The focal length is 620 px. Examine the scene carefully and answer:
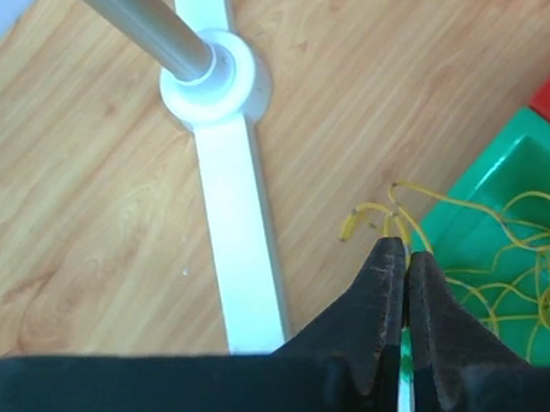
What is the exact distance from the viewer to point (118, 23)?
27.9cm

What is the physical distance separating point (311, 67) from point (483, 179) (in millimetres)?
154

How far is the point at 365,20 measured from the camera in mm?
364

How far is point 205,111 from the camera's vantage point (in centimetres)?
34.9

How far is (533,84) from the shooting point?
0.326 meters

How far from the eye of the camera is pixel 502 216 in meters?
0.307

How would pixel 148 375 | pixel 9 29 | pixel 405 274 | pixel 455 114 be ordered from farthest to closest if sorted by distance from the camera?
pixel 9 29, pixel 455 114, pixel 405 274, pixel 148 375

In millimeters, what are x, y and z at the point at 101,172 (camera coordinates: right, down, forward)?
(-100, -20, 394)

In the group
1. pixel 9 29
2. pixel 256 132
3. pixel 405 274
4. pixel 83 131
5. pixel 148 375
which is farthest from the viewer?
pixel 9 29

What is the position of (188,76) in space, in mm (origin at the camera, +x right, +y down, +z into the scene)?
(-43, -67, 331)

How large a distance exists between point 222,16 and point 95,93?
0.096 metres

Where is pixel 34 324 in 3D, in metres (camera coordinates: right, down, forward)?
(-0.132, 0.067, 0.386)

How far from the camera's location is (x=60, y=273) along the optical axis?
15.28 inches

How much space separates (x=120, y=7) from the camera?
0.269m

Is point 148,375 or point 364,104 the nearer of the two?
point 148,375

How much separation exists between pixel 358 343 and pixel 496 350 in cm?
1.9

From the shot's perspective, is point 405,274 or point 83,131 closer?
point 405,274

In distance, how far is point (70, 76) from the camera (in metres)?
0.415

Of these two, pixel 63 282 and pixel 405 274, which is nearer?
pixel 405 274

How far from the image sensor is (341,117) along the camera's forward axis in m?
0.356

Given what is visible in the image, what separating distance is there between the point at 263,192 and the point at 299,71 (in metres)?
0.078

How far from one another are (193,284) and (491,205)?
0.171 m

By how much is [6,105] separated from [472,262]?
0.997 feet
